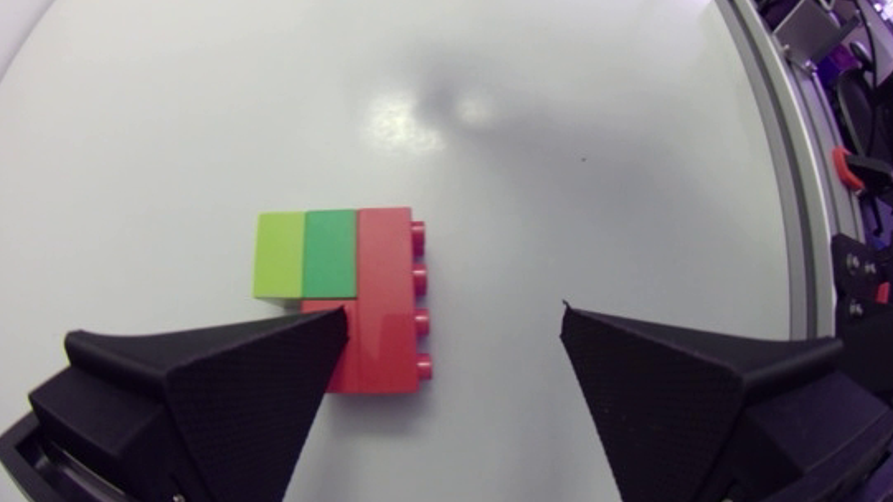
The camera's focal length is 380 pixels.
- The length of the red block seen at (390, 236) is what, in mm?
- It's 63 mm long.
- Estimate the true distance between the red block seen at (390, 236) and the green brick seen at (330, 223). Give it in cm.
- Roughly 2.2 cm.
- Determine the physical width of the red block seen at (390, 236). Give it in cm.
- Maybe 1.9 cm.
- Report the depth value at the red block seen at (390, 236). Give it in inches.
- The depth is 5.0 in.
